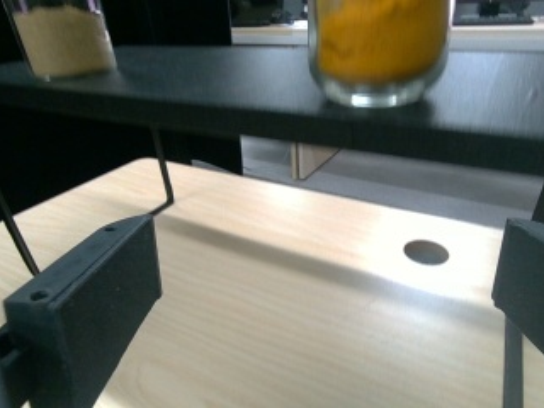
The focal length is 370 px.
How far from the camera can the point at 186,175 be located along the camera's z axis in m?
0.558

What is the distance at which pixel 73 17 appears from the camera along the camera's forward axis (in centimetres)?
25.0

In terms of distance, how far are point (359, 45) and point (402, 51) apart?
0.016m

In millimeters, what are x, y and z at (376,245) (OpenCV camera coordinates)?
(109, 43, 381)

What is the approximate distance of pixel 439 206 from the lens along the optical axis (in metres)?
1.432

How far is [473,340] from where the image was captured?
0.271 metres

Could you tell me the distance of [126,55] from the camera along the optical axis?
363 mm

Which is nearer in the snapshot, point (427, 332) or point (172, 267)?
point (427, 332)

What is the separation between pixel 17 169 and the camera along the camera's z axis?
709 millimetres

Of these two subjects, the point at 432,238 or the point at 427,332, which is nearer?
the point at 427,332

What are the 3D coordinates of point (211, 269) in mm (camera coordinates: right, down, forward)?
(-59, 64, 366)

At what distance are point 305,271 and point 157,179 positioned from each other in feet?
0.986

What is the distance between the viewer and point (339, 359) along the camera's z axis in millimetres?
268

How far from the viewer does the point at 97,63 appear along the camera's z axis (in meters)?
0.269

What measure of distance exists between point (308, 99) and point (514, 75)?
0.118m

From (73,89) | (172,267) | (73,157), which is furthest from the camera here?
(73,157)

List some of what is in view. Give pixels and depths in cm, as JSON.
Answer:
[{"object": "orange jar", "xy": [381, 45], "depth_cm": 13.3}, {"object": "tan jar", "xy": [62, 34], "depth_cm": 24.9}]

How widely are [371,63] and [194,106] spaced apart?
0.084 m
